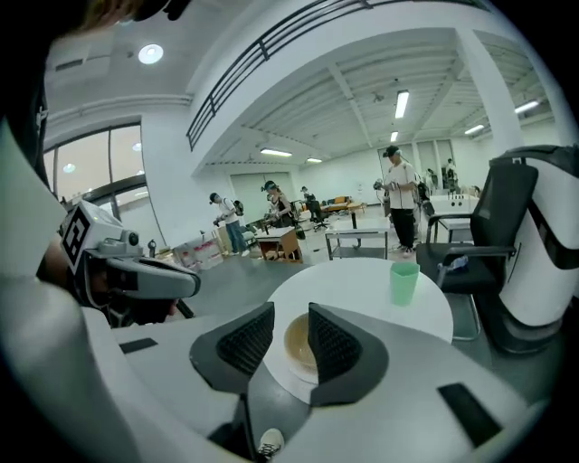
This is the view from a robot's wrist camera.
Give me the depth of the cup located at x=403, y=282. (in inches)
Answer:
8.8
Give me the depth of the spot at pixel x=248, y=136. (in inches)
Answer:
97.0
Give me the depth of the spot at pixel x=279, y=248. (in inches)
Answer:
93.1
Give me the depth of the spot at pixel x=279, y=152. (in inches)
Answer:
131.2
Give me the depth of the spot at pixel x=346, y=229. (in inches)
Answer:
56.5
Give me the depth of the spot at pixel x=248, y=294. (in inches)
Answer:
64.2
